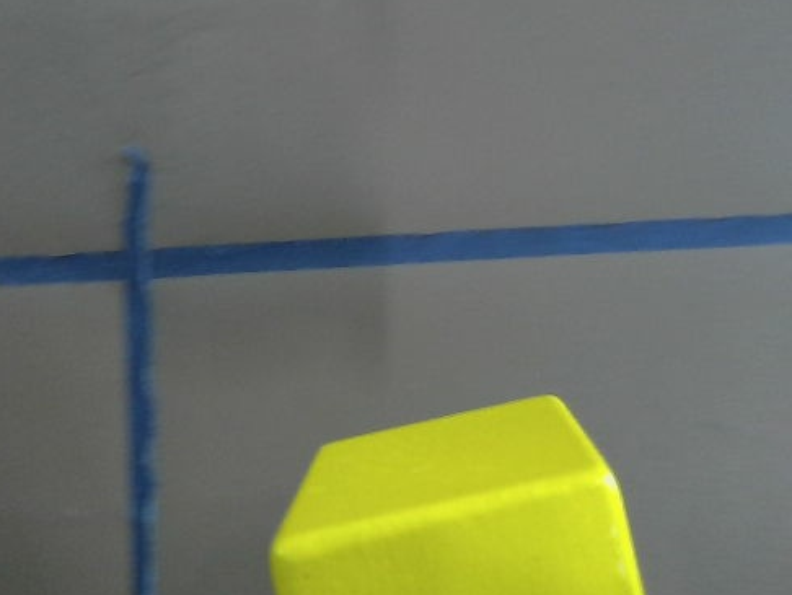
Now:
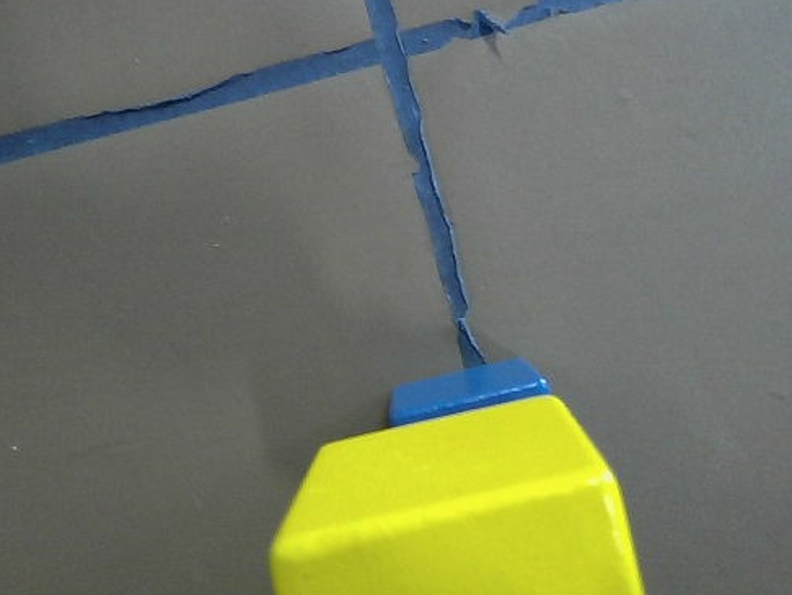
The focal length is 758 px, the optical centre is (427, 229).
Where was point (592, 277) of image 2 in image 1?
out of view
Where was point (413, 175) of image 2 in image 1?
out of view
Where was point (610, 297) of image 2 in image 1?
out of view
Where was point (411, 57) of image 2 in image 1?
out of view
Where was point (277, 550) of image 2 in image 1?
moved
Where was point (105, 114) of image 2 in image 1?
out of view
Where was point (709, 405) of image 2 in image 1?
out of view
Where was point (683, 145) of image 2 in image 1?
out of view
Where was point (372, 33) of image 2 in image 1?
out of view
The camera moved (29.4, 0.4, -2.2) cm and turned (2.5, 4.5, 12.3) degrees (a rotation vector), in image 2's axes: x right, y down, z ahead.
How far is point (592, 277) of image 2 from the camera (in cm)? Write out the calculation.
In image 1: out of view, so can't triangulate
Depth ≈ 28.4 cm
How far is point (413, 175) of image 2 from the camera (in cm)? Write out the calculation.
In image 1: out of view, so can't triangulate
Depth ≈ 28.2 cm
